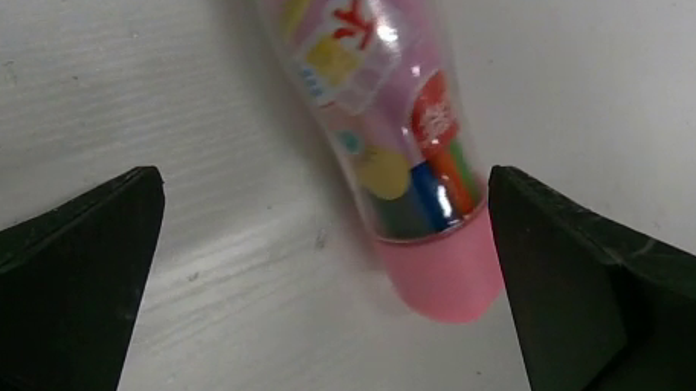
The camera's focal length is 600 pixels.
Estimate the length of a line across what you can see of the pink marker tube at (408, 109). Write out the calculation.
Actual size: about 3.8 cm
Edges: (328, 137), (454, 94)
Size in the image = sqrt((454 - 328)^2 + (137 - 94)^2) = 133 px
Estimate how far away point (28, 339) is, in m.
0.09
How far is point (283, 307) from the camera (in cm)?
19.1
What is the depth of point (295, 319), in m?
0.19
